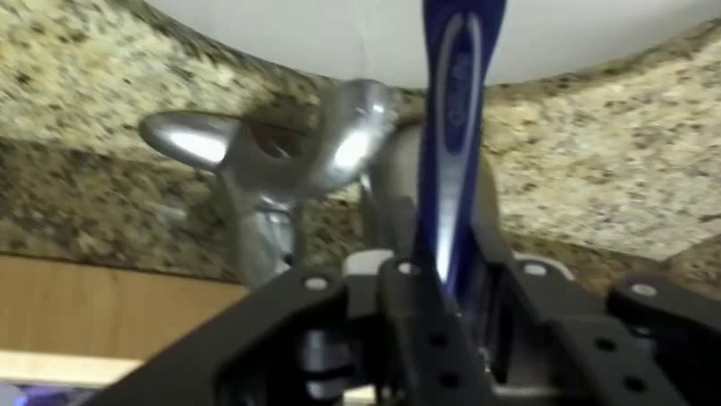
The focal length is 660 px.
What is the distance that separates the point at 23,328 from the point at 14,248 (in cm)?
5.0

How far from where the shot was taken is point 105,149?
0.406 meters

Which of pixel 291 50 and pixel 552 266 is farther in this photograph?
pixel 291 50

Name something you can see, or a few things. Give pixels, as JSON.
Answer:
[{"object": "blue-handled razor", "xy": [466, 48]}]

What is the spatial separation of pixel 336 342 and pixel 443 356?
1.15 inches

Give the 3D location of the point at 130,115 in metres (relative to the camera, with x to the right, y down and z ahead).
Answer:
(-0.137, -0.052, 0.380)

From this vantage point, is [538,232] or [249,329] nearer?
[249,329]

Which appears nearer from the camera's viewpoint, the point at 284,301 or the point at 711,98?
the point at 284,301

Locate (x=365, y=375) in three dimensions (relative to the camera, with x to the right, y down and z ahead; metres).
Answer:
(0.001, 0.032, 0.126)

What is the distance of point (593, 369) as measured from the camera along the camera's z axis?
0.095m

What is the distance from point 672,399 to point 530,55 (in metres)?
0.316

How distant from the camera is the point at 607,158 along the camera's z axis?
0.477 meters

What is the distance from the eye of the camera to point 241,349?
10.0cm

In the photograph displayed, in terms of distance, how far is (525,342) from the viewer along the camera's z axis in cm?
12.3

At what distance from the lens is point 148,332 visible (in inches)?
15.62

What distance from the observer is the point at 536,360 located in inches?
4.51

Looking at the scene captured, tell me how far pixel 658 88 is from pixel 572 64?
0.207ft

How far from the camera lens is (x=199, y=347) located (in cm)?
10.0
